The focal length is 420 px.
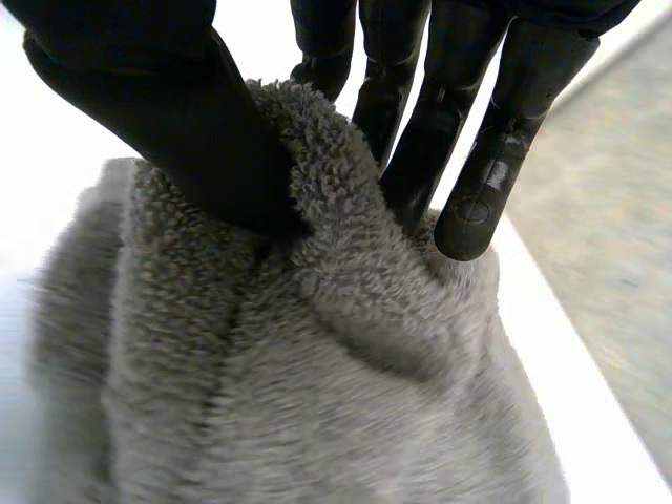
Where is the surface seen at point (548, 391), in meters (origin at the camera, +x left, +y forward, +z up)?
(-0.224, 0.426, -0.148)

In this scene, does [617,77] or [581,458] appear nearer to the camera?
[581,458]

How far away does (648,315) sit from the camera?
1.846ft

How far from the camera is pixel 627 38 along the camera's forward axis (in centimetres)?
70.4

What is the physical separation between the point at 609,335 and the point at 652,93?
1.297ft

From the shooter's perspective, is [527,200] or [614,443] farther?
[527,200]

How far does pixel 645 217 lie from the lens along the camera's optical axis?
1.984 feet

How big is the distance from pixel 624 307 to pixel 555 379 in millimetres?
221

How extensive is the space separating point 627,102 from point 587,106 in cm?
6.4

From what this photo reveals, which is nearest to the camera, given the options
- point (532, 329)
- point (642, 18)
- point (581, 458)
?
point (581, 458)

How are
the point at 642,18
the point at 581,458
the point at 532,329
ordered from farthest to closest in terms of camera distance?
the point at 642,18
the point at 532,329
the point at 581,458

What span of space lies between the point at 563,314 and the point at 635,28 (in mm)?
502

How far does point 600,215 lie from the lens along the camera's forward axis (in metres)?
0.66

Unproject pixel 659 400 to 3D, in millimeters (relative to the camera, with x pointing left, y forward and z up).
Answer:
(-418, 523, -194)

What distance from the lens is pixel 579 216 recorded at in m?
0.68

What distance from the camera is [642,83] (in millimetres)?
674

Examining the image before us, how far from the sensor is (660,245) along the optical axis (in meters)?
0.58

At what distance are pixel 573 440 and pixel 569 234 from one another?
392mm

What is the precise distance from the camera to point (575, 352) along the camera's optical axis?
0.56 m

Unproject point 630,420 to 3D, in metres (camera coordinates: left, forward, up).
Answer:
(-0.391, 0.537, -0.226)

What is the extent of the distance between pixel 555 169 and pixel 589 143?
66mm

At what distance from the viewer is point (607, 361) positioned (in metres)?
0.58

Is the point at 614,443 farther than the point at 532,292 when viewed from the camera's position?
No
